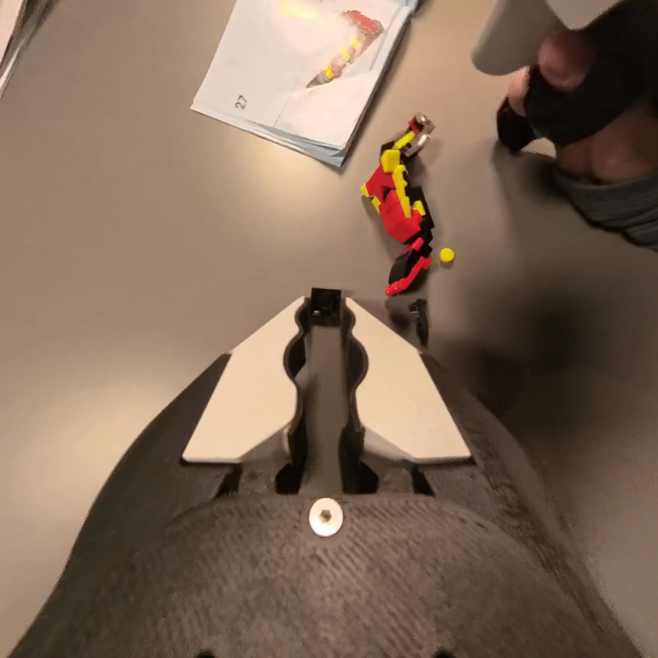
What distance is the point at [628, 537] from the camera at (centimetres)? 13.8cm
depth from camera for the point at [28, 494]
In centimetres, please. 13.1cm
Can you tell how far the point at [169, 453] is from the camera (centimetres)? 6.4cm
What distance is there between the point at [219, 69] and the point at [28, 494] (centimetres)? 26.0cm
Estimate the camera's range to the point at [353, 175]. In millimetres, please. 172mm
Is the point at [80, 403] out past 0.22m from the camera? no
